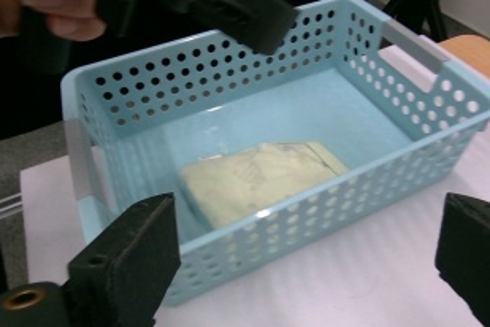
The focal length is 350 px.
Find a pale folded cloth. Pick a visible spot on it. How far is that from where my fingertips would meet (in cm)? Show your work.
Where the fingertips would meet: at (304, 208), depth ≈ 11.2 cm
Pale folded cloth: at (259, 183), depth ≈ 28.8 cm
Ahead = object depth − fingertip depth = 28.8 − 11.2 = 17.6 cm
Right of the fingertips ≈ -2.4 cm
Down from the fingertips ≈ -1.1 cm
Straight-line distance = √(ahead² + right² + down²) = √(17.6² + (-2.4)² + (-1.1)²) = 17.8 cm
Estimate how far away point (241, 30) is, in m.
0.142
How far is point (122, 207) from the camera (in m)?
0.268
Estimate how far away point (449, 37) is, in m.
1.518
